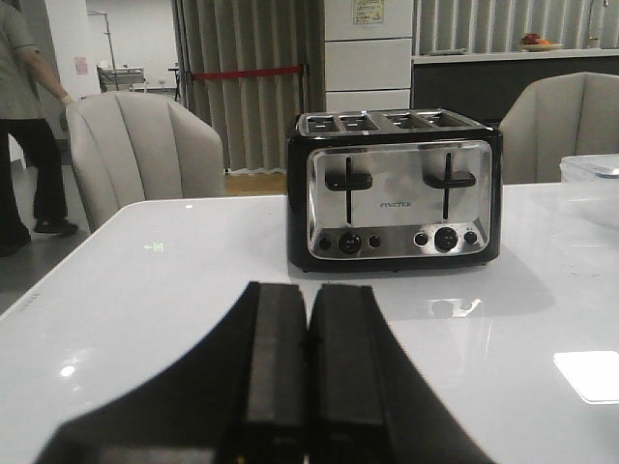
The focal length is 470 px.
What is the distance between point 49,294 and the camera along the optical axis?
0.577m

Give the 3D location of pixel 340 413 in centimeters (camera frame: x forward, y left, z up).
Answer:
(7.4, -0.5, -3.1)

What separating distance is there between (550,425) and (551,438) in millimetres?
13

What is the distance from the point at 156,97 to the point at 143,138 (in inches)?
6.20

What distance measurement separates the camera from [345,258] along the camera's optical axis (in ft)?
1.878

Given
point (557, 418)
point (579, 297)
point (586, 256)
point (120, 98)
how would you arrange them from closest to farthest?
1. point (557, 418)
2. point (579, 297)
3. point (586, 256)
4. point (120, 98)

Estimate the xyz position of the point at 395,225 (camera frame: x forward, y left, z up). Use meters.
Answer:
(0.572, -0.102, -0.018)

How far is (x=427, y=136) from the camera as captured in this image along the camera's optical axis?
0.542 m

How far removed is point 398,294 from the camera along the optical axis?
0.543 m

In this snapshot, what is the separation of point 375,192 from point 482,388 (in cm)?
24.5

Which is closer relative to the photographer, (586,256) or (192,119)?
(586,256)

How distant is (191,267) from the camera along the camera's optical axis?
63.5cm

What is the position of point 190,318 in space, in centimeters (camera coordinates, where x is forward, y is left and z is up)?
(50.9, 12.9, -11.6)

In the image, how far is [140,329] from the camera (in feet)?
1.619

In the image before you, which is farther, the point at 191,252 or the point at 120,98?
the point at 120,98

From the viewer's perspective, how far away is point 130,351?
1.498ft

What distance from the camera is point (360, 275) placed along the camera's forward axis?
1.950 feet

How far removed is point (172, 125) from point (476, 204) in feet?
4.185

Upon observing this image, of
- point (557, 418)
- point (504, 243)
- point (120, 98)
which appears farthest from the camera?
point (120, 98)

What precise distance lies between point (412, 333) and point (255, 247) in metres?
0.293

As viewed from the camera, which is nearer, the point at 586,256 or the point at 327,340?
the point at 327,340

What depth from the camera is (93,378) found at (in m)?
0.420

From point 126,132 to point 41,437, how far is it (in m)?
1.344
